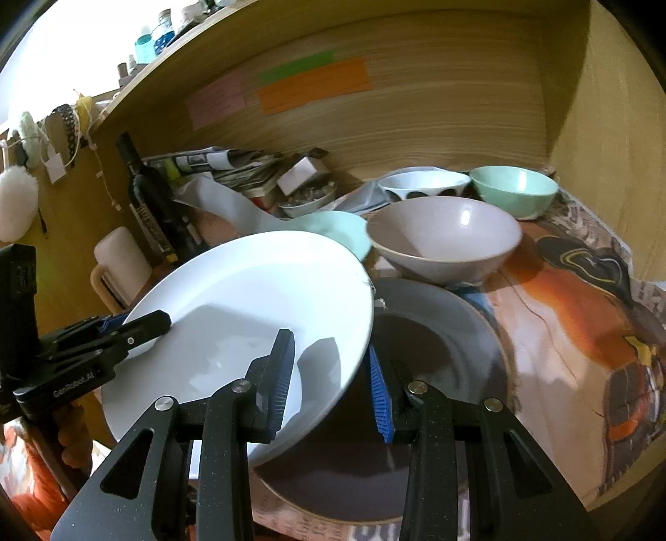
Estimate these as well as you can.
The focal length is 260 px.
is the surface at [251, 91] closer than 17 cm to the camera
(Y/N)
N.
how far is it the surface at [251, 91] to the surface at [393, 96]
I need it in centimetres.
25.2
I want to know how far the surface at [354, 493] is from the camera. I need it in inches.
4.0
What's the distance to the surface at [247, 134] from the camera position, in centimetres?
42.8
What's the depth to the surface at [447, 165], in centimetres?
37.7
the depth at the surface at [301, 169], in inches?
15.2
